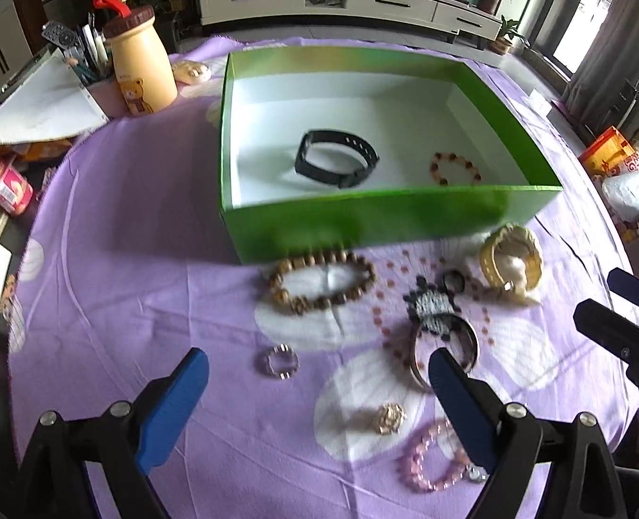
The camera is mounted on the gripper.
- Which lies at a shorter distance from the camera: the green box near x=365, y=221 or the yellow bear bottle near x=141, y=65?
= green box
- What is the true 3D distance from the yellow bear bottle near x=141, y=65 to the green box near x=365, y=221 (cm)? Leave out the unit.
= 30.6
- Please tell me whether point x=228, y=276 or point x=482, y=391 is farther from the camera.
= point x=228, y=276
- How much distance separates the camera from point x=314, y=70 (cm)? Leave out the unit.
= 26.5
